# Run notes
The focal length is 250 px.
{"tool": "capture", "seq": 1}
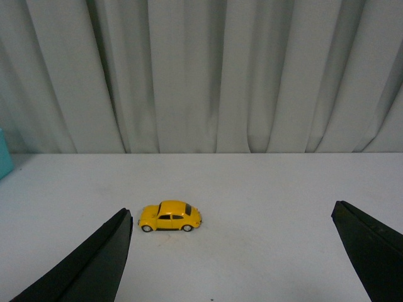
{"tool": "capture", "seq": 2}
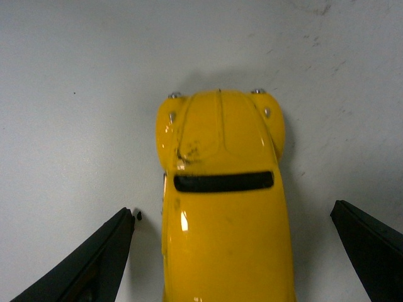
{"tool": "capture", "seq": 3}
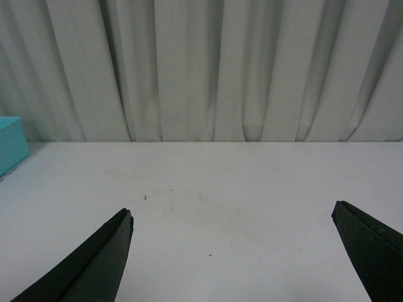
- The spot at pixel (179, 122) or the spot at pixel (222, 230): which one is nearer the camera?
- The spot at pixel (222, 230).
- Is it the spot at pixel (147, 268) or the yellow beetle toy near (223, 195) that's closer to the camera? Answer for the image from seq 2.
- The yellow beetle toy near (223, 195).
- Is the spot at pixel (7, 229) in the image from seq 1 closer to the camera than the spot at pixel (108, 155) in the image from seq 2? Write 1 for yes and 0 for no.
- 0
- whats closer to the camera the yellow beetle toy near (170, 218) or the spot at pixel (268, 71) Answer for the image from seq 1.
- The yellow beetle toy near (170, 218).
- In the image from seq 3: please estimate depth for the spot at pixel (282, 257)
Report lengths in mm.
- 383 mm.
